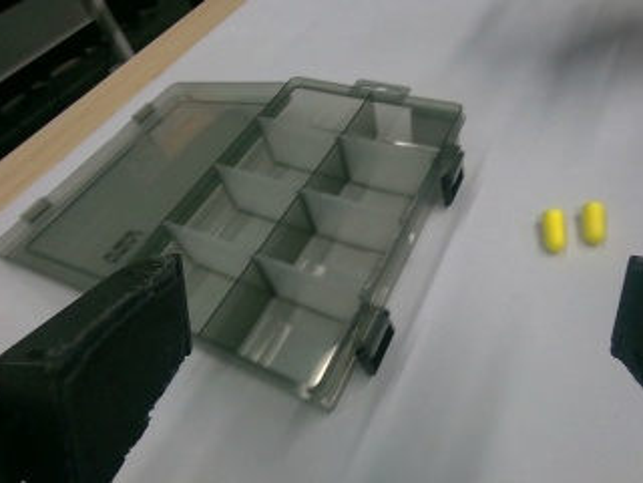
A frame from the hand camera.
The image puts the box near [320, 224] at a depth of 269 millimetres.
As for the capsules near [555, 230] and the point at [549, 55], the farther away is the point at [549, 55].
The point at [209, 375] appears at a camera distance of 241 millimetres.
The camera sees the point at [209, 306] at a depth of 264 millimetres.
